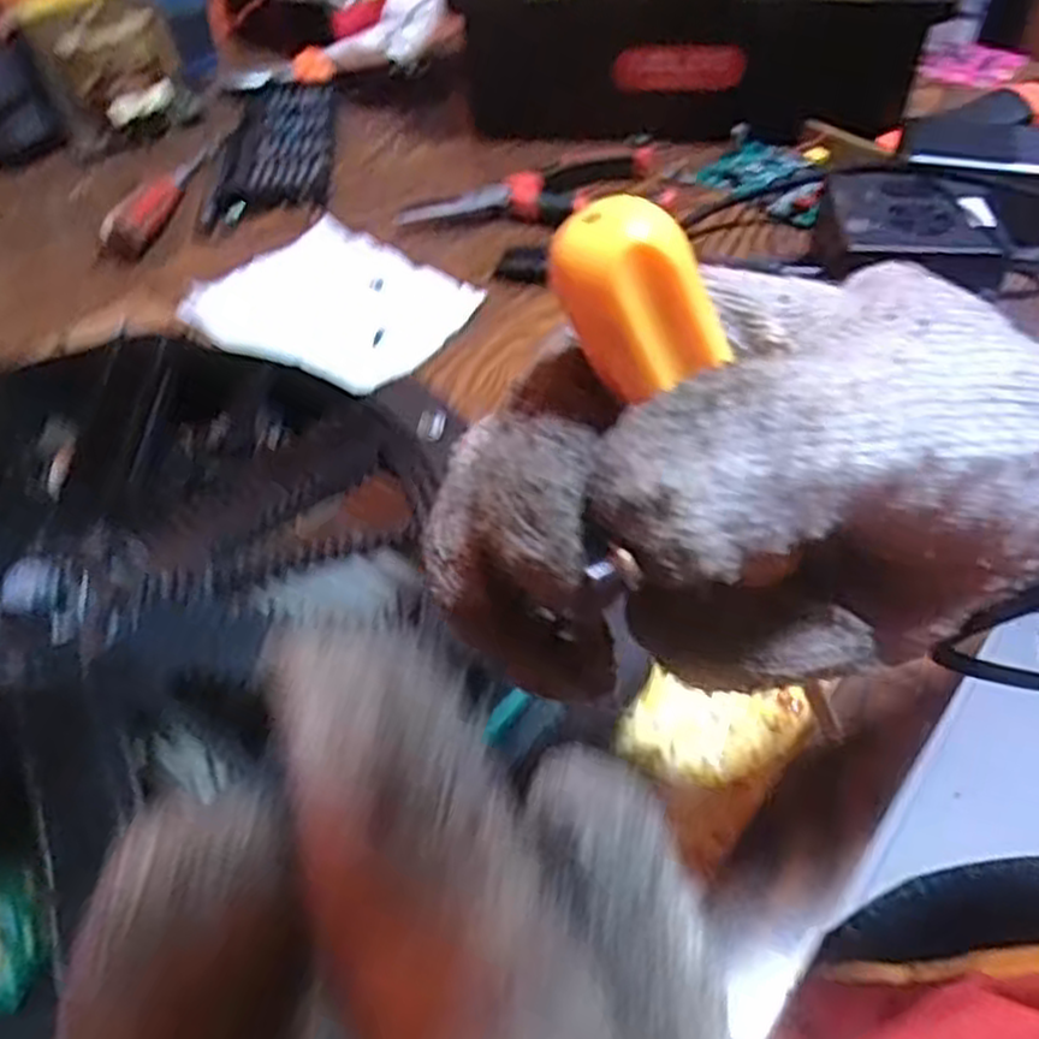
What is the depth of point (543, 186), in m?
0.52
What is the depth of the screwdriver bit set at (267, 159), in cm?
58.6
